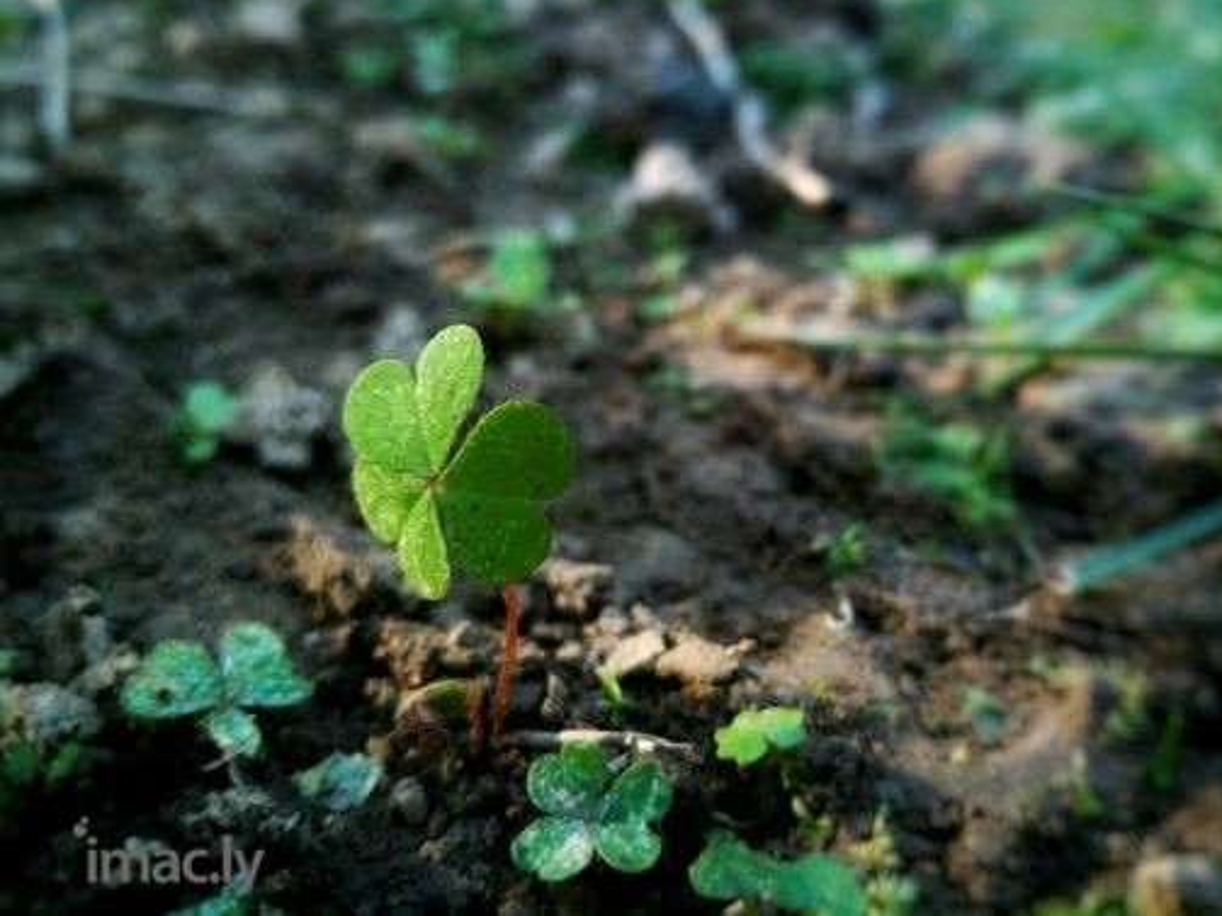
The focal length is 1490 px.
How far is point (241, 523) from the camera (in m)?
0.16
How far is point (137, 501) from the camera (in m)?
0.16
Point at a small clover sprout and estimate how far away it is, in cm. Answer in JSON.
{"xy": [455, 477], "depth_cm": 13.2}
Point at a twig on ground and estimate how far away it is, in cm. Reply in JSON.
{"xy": [747, 108], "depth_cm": 26.7}
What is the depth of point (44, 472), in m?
0.16
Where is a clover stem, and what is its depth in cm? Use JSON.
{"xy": [506, 662], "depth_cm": 13.4}
